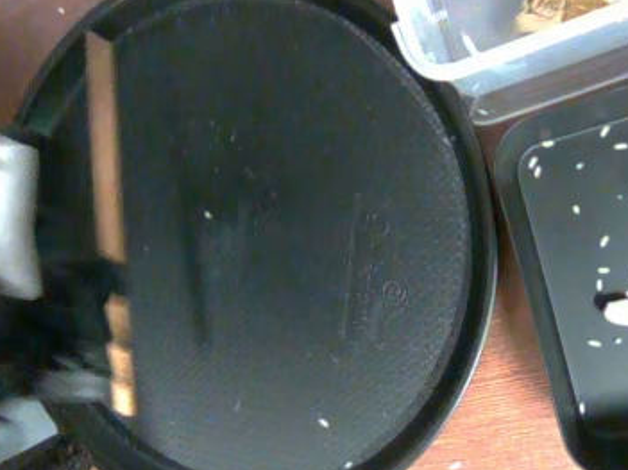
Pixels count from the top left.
From the lens, the point at (x=483, y=190) is about 12.4 inches away.
For the point at (x=569, y=208) versus the point at (x=176, y=247), closer to the camera is the point at (x=569, y=208).
The camera's distance to the point at (x=278, y=429) comes out to 15.0 inches.
The estimated depth of the point at (x=45, y=4) from the camera is 17.8 inches.
The point at (x=571, y=285) appears at a camera distance of 12.2 inches.
